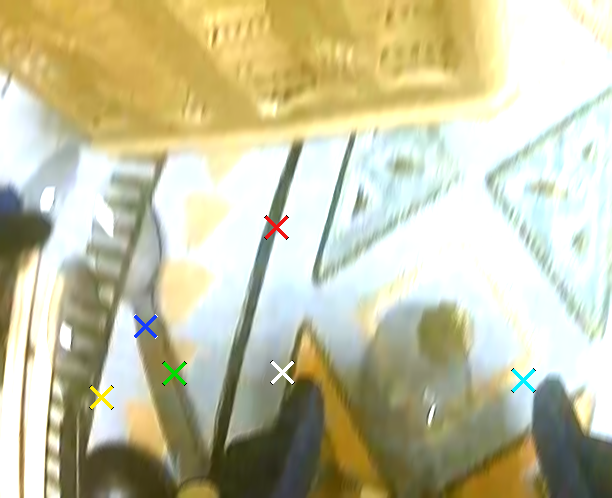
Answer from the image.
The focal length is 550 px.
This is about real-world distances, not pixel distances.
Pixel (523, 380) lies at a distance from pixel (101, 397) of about 6.3 in.
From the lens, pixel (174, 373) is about 7.7 in away.
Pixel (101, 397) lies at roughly 8.1 in from the camera.
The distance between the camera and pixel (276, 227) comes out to 7.8 in.
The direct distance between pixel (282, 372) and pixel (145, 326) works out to 2.5 in.
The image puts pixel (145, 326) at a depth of 8.2 in.
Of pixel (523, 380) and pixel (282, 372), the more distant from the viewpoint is pixel (282, 372).
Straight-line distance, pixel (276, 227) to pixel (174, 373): 2.6 in.
